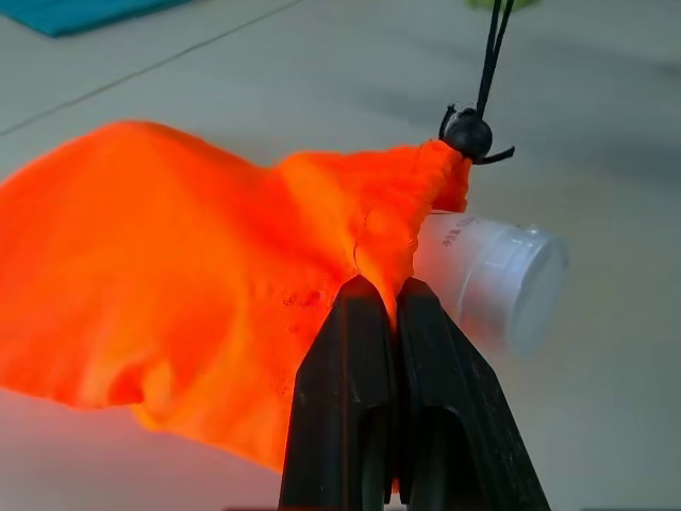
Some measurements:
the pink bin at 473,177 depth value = not found
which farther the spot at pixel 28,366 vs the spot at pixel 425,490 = the spot at pixel 28,366
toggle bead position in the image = 467,134
